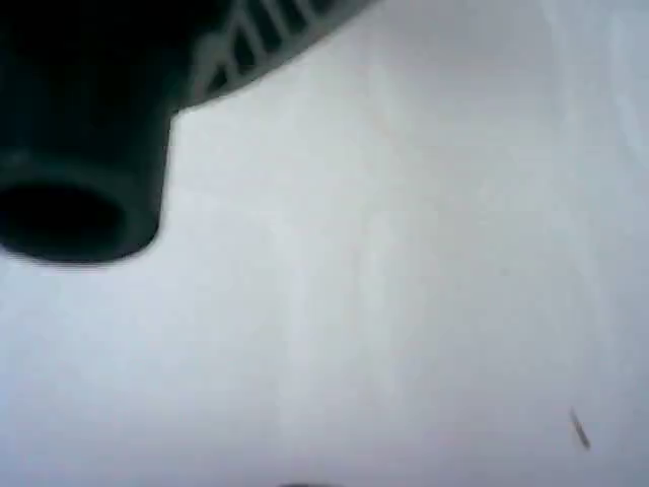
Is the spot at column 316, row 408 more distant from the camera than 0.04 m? Yes
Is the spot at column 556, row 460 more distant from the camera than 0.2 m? No
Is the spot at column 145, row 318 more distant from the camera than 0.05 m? Yes
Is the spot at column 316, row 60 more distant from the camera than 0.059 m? Yes
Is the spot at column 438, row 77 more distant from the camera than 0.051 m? Yes
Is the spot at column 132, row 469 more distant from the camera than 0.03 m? Yes
